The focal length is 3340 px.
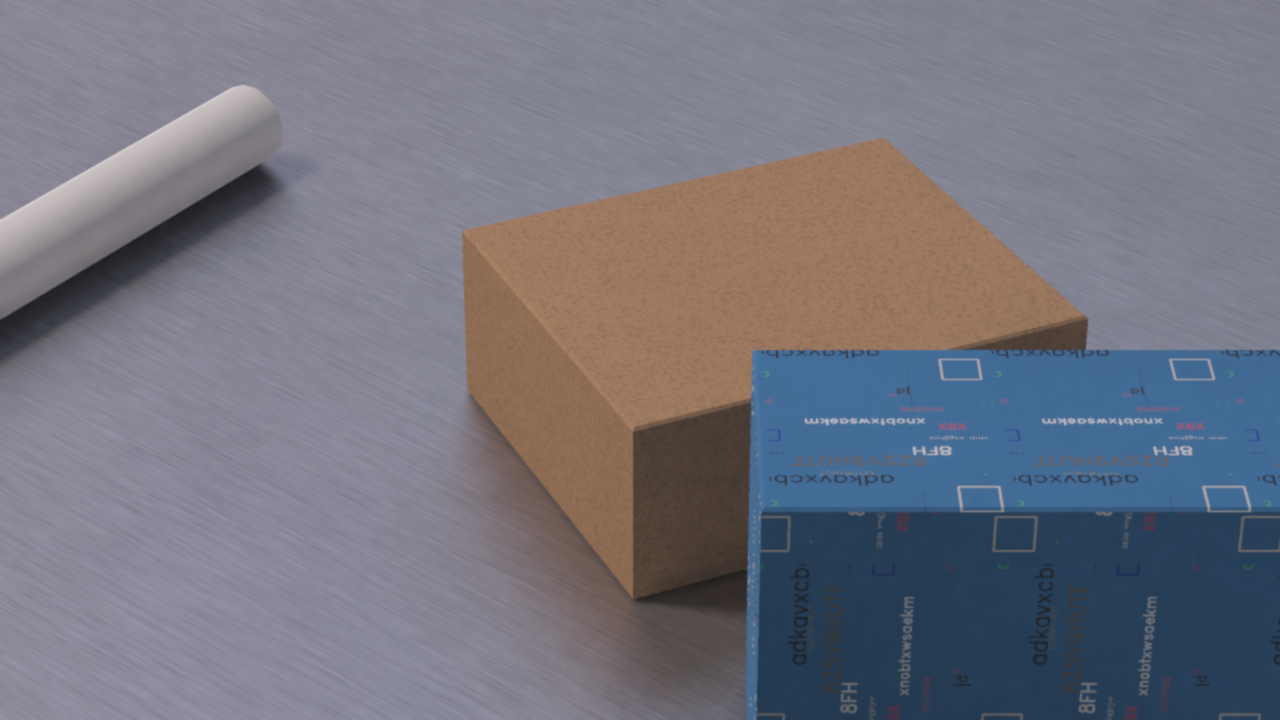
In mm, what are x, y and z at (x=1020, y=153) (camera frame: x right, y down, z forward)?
(122, -66, 1067)

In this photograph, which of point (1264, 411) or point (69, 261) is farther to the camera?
point (69, 261)

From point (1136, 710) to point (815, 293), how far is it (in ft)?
0.592

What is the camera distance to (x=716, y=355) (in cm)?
86.0

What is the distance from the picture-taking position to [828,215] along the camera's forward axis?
0.924m

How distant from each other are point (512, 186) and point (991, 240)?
0.194 meters

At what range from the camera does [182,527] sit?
2.907ft

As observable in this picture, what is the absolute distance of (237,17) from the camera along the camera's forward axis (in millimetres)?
1153

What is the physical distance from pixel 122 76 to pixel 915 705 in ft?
1.534

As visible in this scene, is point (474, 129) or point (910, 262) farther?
point (474, 129)

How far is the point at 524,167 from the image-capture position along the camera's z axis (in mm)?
1059

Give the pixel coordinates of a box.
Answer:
(678, 319)

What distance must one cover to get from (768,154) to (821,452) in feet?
1.110

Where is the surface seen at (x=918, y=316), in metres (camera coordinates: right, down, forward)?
(0.073, -0.011, 0.877)

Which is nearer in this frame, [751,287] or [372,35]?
[751,287]

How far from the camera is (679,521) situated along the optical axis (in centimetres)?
85.1

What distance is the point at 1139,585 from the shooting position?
0.731m

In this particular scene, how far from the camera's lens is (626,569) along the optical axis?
856mm
